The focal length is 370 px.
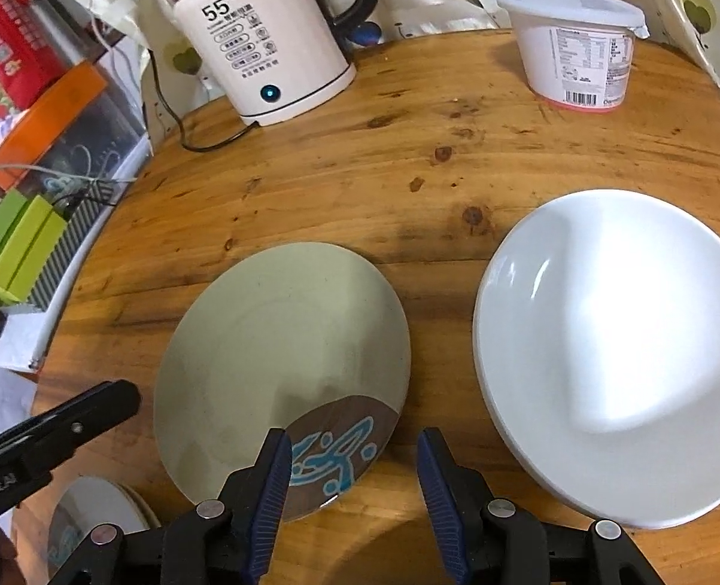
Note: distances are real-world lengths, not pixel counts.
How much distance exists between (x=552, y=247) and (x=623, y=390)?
75mm

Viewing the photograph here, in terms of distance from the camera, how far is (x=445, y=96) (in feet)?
0.942

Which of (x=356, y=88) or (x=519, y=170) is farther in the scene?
(x=356, y=88)

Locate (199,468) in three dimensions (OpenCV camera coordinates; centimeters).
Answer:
(-8.1, 8.7, 15.7)

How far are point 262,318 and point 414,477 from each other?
11.7cm

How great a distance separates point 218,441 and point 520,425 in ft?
0.487

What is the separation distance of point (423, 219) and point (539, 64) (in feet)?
0.566

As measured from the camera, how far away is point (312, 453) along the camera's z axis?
0.475 ft

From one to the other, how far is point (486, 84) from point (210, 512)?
1.172 feet

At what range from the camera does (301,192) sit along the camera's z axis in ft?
0.881

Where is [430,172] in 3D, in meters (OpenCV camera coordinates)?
(0.047, -0.081, 0.235)

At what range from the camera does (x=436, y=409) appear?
15.2cm

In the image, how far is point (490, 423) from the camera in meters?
0.141

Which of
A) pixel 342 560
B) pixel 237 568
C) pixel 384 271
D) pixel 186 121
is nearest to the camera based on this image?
pixel 237 568

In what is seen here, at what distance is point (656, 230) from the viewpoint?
0.328 ft

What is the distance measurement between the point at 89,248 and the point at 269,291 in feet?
1.443

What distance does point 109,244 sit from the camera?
1.206 feet

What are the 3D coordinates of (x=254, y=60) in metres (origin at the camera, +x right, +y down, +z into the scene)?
(-0.099, -0.230, 0.296)

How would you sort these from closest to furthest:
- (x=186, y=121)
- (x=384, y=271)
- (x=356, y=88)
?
1. (x=384, y=271)
2. (x=356, y=88)
3. (x=186, y=121)

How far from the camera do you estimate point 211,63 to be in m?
0.305

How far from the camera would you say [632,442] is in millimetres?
108

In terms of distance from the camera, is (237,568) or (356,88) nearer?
(237,568)

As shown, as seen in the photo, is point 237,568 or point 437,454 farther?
point 437,454
